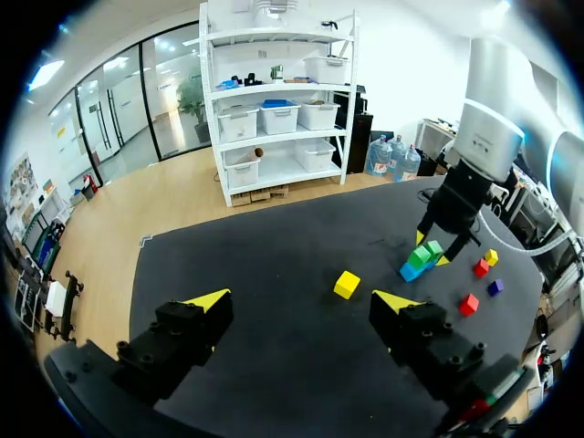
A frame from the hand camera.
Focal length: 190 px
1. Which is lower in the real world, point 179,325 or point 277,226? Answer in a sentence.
Of point 179,325 and point 277,226, point 277,226 is lower.
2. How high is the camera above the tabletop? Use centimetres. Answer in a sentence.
The lens's height over the tabletop is 30 cm.
